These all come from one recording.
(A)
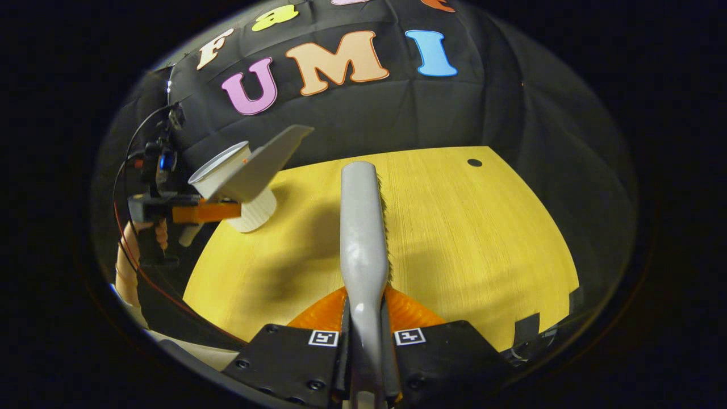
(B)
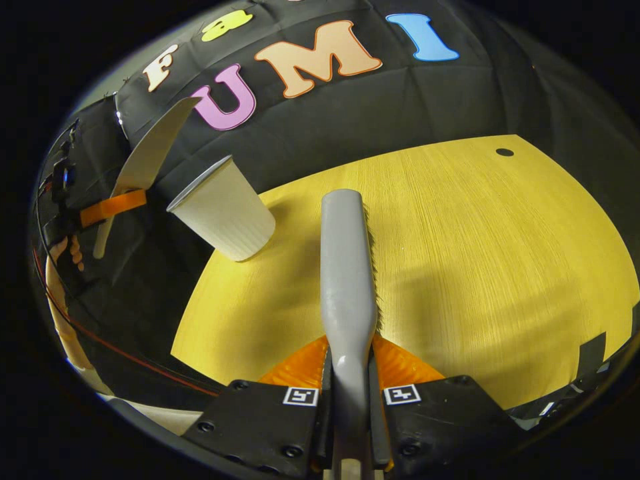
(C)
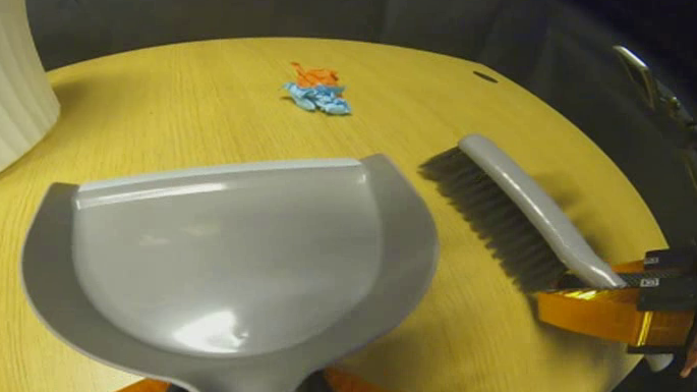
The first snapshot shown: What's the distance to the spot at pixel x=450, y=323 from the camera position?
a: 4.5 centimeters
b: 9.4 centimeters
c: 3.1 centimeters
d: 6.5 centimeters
d

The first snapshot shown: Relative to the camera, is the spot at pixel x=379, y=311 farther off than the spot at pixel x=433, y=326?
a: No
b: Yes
b

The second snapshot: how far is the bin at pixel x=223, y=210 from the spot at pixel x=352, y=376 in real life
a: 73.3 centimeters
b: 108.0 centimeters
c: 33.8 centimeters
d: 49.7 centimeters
c

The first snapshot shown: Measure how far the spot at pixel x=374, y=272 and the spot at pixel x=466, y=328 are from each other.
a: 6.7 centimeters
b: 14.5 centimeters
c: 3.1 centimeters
a

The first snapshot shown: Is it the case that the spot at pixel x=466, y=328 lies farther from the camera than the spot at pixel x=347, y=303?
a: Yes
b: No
b

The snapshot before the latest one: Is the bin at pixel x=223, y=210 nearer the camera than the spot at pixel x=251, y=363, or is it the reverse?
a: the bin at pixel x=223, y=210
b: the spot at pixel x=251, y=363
b

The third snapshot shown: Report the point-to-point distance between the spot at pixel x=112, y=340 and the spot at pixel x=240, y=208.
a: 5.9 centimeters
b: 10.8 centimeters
b

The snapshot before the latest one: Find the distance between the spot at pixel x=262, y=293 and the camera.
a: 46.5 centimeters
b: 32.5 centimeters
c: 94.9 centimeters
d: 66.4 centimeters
b

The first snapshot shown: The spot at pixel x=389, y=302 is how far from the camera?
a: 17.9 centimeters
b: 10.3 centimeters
b

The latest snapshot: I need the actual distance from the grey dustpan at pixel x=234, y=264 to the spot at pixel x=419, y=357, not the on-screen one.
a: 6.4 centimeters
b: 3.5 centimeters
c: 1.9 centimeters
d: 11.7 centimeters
d

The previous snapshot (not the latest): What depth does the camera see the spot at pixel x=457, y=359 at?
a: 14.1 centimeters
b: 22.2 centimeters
a

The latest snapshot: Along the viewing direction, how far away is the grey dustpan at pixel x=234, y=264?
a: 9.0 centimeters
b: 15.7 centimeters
b

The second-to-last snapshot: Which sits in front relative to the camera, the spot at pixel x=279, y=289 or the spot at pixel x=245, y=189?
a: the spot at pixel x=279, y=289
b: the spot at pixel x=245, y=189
a

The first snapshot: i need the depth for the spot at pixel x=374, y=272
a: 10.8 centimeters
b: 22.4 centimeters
a

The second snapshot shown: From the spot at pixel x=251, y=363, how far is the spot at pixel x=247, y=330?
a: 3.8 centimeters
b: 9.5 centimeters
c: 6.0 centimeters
c

